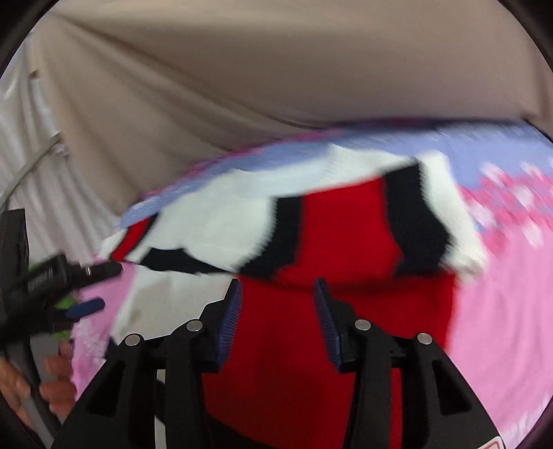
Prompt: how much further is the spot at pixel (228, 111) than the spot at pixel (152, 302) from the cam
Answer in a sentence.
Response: That's about 13.4 cm.

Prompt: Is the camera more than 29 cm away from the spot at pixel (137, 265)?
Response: yes

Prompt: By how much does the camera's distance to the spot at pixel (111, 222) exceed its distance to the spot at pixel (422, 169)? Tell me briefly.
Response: Estimated 39.1 cm.

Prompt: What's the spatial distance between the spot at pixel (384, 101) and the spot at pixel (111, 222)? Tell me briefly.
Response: Roughly 86.9 cm in a straight line.

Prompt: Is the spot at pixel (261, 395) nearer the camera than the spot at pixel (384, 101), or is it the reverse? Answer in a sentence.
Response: The spot at pixel (261, 395) is in front.

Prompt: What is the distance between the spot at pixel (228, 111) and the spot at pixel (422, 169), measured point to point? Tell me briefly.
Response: Around 39.8 cm, point to point.

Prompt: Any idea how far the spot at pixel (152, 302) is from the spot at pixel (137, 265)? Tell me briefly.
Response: Roughly 14.4 cm.

